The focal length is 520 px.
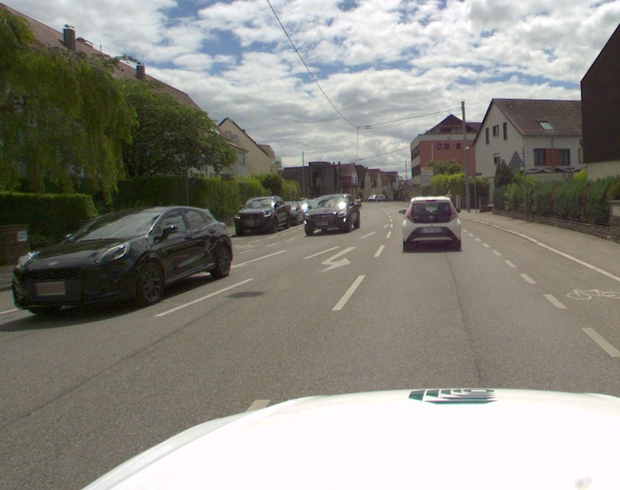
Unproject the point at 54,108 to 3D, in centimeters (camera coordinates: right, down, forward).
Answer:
(-766, -435, 1871)

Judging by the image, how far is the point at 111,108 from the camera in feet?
52.9

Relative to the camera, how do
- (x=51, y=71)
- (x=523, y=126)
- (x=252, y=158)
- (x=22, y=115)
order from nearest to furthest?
(x=51, y=71)
(x=22, y=115)
(x=523, y=126)
(x=252, y=158)

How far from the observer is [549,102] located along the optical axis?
163 ft

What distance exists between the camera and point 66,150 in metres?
19.8

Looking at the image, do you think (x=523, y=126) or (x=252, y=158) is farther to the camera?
(x=252, y=158)

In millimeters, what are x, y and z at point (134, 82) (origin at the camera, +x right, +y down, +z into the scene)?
(-8445, -8240, 28985)

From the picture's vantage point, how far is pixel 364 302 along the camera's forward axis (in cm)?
761

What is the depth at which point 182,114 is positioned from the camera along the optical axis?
25.6 m

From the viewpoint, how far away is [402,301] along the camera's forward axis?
743 centimetres

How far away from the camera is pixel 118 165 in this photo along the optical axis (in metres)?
17.1

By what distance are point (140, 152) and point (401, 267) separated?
1743 cm

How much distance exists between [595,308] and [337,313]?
3362mm

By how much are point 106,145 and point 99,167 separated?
1.75 m

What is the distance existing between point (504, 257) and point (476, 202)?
88.7 feet

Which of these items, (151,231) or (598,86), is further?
(598,86)

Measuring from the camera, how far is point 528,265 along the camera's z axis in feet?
34.1

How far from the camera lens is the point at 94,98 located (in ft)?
49.9

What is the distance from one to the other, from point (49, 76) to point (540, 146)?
133ft

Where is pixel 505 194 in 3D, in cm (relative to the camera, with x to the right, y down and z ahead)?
(1142, -280, 2875)

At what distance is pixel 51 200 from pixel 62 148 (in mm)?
1754

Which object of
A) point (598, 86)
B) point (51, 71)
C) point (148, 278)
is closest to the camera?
point (148, 278)

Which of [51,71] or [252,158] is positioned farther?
[252,158]
